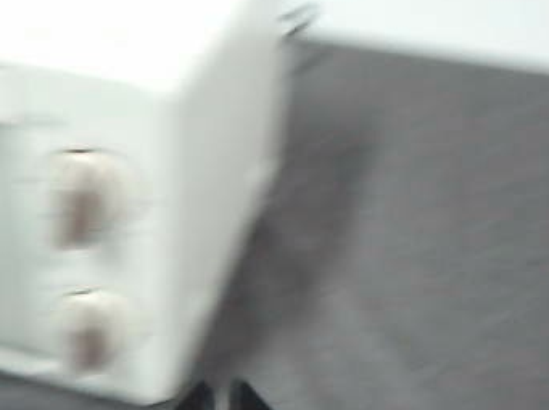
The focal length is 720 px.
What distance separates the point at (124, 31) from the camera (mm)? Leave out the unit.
277
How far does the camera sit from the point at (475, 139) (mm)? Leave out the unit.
614
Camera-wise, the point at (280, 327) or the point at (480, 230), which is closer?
point at (280, 327)
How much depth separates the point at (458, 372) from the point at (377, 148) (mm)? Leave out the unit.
176
